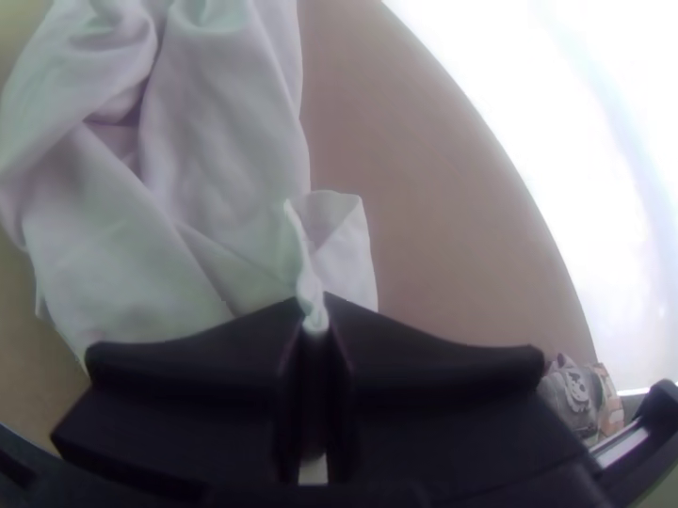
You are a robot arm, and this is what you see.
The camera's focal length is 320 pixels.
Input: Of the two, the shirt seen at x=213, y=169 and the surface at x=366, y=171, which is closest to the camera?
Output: the shirt seen at x=213, y=169
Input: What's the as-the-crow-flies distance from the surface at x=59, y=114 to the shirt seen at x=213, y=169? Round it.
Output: 0.11 meters
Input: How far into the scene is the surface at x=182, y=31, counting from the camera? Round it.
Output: 0.17 meters
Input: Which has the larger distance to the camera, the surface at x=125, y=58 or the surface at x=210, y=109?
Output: the surface at x=210, y=109
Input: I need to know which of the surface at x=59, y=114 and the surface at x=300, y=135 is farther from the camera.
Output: the surface at x=300, y=135
